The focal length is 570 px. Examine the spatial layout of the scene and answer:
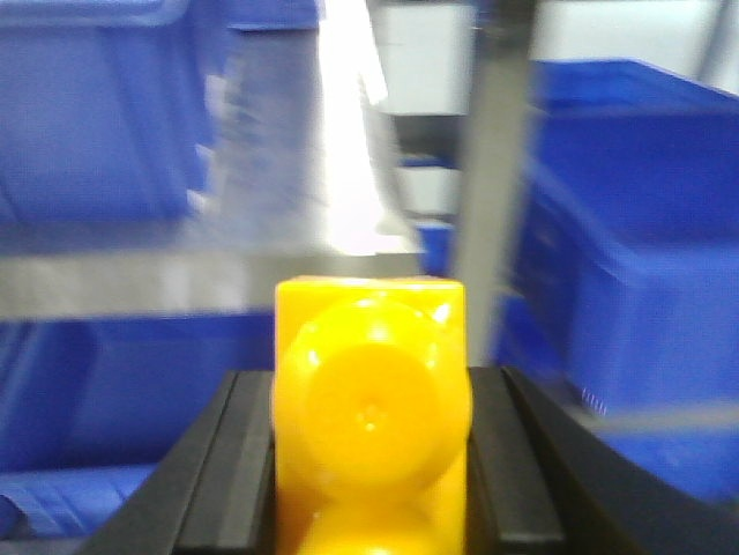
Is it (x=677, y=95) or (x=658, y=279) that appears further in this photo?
(x=677, y=95)

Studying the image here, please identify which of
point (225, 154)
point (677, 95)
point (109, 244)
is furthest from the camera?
point (677, 95)

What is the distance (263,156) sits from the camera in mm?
526

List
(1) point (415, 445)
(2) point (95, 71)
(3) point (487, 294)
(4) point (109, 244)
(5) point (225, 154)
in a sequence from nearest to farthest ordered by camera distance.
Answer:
(1) point (415, 445)
(2) point (95, 71)
(4) point (109, 244)
(3) point (487, 294)
(5) point (225, 154)

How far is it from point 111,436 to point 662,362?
70.7 centimetres

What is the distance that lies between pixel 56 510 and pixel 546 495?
87.5cm

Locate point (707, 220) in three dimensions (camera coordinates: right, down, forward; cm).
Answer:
(48.4, -5.7, 82.6)

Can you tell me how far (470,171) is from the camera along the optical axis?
414 mm

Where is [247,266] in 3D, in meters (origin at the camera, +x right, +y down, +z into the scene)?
(-0.088, 0.005, 0.419)

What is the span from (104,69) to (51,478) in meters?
0.538

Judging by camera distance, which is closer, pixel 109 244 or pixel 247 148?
pixel 109 244

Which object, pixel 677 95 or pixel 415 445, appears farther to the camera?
pixel 677 95

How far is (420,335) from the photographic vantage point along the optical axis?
8.7 centimetres

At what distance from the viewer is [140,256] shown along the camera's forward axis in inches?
16.07

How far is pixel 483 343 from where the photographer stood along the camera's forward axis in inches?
19.28

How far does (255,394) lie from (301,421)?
0.021m

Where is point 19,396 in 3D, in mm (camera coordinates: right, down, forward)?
(-477, 186, 791)

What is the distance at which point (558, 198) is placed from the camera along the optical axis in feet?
1.785

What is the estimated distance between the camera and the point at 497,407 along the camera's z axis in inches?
4.12

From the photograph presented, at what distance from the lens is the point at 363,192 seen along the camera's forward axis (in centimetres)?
47.6

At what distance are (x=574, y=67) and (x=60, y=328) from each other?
37.76 inches

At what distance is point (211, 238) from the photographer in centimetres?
42.5
